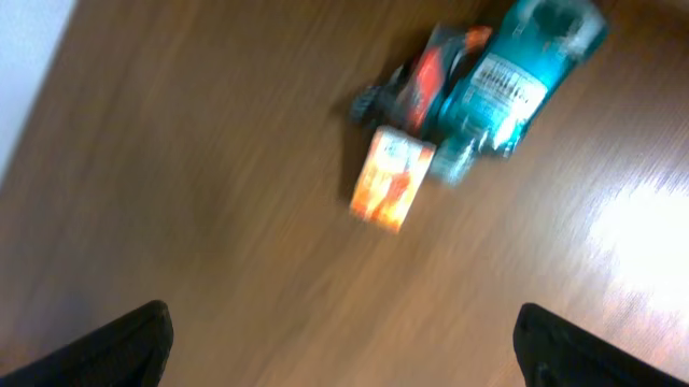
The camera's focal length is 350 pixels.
Q: Less than 70 cm from the camera: is that where the point at x=212, y=37 is? Reply YES or NO.
A: YES.
Q: Distance between the point at x=212, y=37 and the point at x=224, y=200 please
No need to be exact.
A: Straight line: 18 cm.
Q: Give the depth of the point at x=399, y=333 relative to the camera. No need to be exact.
A: About 35 cm from the camera.
Q: Quick one: the point at x=224, y=200 nearer the lens than the point at x=29, y=331? Reply YES or NO.
A: YES.
